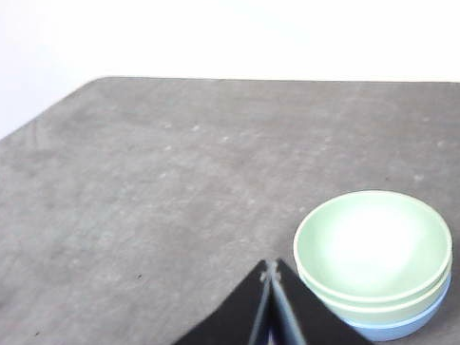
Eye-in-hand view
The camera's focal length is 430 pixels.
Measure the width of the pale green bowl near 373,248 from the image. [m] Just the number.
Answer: 0.131
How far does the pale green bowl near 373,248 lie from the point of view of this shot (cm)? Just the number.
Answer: 44.1
